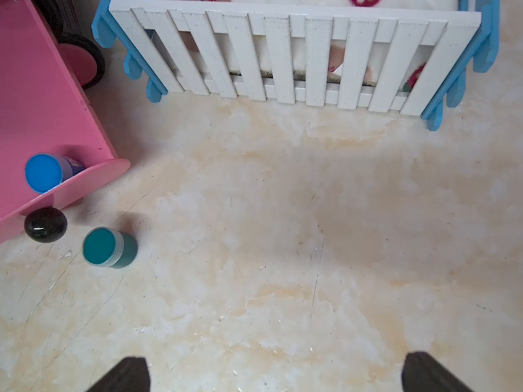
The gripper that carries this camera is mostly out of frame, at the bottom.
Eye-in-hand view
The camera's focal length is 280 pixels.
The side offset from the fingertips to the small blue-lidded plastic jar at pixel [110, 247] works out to 146 mm to the left.
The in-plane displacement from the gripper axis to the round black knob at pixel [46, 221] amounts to 201 mm to the left and 27 mm down.
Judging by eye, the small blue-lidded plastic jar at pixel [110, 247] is 253 mm from the camera.
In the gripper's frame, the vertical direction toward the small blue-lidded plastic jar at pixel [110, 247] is down.
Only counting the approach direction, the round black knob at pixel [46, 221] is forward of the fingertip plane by 157 mm.
